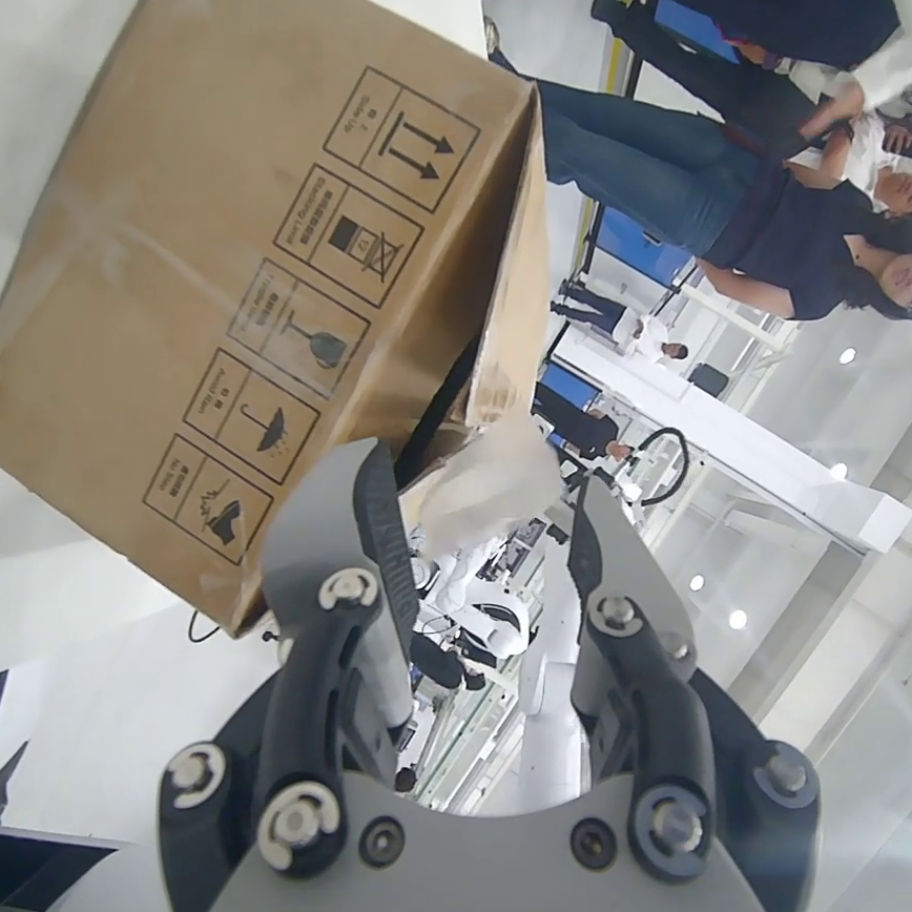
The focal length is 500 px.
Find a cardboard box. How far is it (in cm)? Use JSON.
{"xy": [244, 280], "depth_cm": 18.6}
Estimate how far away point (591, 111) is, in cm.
150.1
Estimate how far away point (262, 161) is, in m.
0.180
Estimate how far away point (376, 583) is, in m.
0.089
